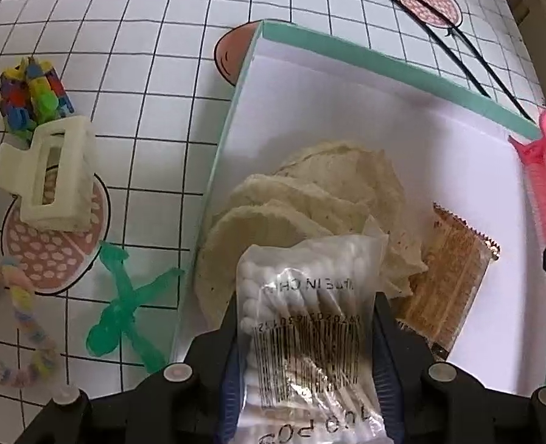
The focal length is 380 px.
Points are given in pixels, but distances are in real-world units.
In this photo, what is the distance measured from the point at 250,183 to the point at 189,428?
107mm

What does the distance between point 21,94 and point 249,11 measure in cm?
16.0

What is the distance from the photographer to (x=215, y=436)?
0.070m

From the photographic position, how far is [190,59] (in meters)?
0.212

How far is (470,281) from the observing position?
0.180 meters

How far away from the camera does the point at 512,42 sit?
0.291 metres

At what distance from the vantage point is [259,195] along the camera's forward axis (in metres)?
0.155

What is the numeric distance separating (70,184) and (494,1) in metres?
0.429

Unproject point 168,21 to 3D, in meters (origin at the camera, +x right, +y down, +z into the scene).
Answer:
(-0.072, -0.132, 0.217)

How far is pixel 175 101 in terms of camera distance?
0.204 m

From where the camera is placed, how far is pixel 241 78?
179mm

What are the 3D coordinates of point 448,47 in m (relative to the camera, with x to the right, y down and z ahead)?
(0.144, -0.144, 0.261)

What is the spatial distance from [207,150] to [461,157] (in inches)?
6.58

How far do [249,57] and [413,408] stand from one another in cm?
17.3

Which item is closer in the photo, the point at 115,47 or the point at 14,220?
the point at 14,220

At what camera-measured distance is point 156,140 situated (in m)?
0.196

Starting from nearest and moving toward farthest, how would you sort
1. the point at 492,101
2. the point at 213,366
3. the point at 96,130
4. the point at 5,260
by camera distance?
1. the point at 213,366
2. the point at 5,260
3. the point at 96,130
4. the point at 492,101

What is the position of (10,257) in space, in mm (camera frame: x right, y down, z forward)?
(-141, 20, 164)

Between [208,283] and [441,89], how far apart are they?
0.188 m

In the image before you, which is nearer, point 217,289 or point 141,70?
point 217,289

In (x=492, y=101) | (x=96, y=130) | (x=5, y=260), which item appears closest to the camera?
(x=5, y=260)

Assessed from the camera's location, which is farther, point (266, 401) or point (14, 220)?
point (14, 220)

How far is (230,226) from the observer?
153 mm
